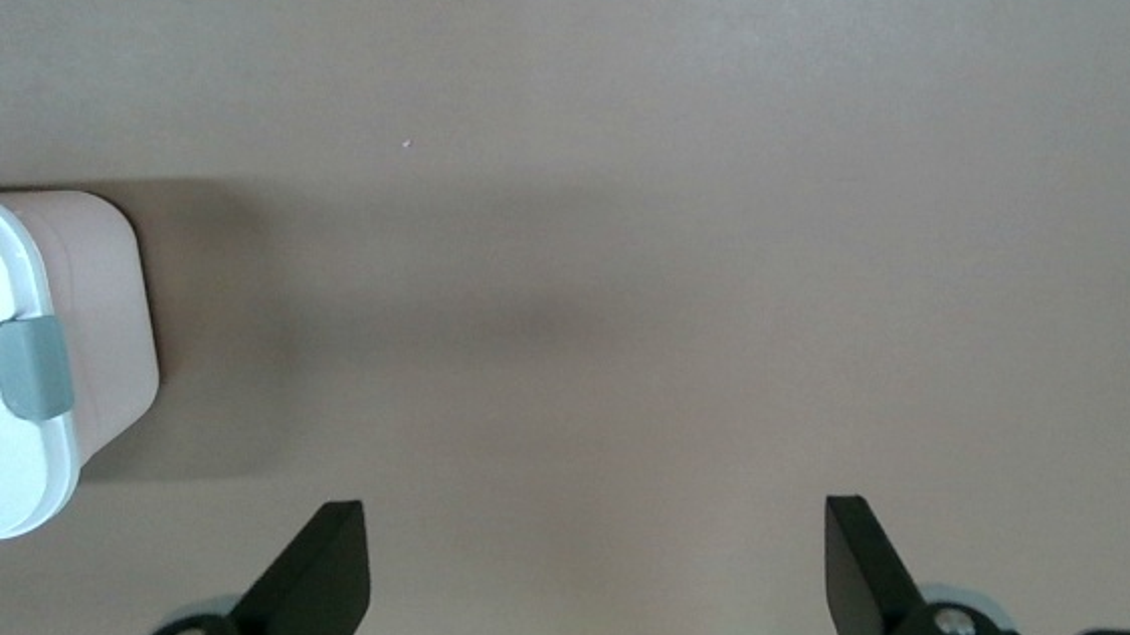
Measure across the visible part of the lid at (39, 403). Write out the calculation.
True size ≈ 17.9 cm
Edge pixels: (39, 254), (39, 525)
Size in pixels = 525 - 254 = 271 px
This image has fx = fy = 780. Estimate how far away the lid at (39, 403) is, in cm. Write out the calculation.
Depth = focal length × true size / size in pixels = 780 × 17.9 / 271 = 51.5 cm
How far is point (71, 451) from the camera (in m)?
0.506
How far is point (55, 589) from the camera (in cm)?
68.3
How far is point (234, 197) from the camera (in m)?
0.614
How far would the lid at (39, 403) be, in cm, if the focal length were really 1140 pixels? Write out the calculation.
Depth = focal length × true size / size in pixels = 1140 × 17.9 / 271 = 75.3 cm
